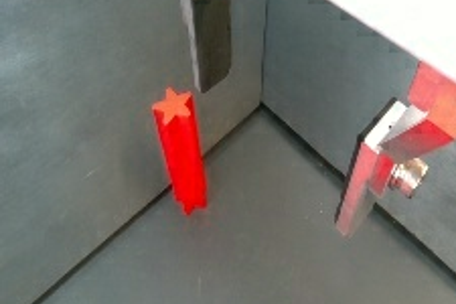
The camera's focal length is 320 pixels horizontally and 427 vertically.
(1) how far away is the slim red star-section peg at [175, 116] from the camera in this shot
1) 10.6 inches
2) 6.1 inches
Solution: 1
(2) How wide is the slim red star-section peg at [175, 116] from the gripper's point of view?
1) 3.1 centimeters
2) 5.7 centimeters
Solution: 1
